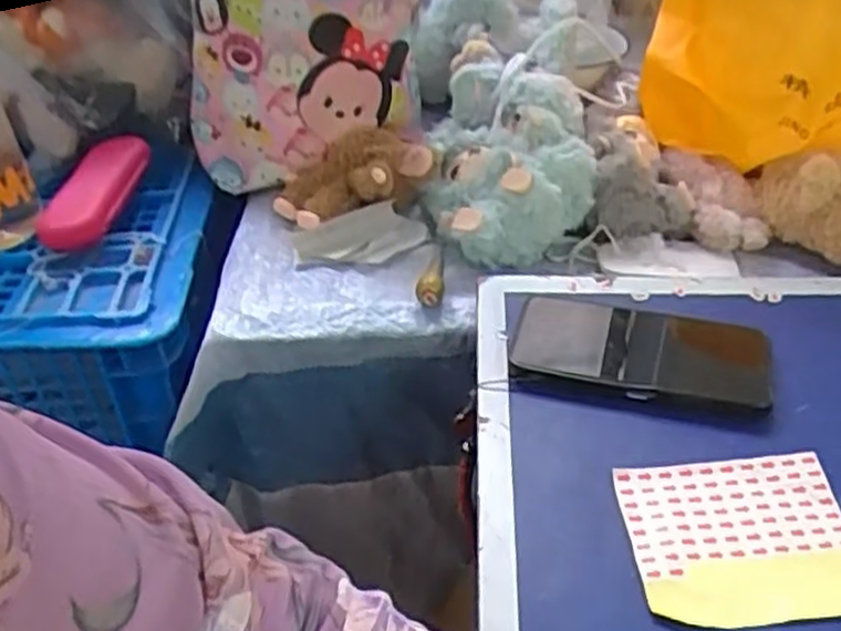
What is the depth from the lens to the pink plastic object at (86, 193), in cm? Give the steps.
Edge pixels: (140, 137), (52, 250)
Real size across the line of sight ≈ 11.6 cm
Size in pixels = √((140 − 52)² + (250 − 137)²) = 143 px
Focal length ≈ 830 px
Depth = focal length × real size / size in pixels = 830 × 11.6 / 143 = 67.3 cm
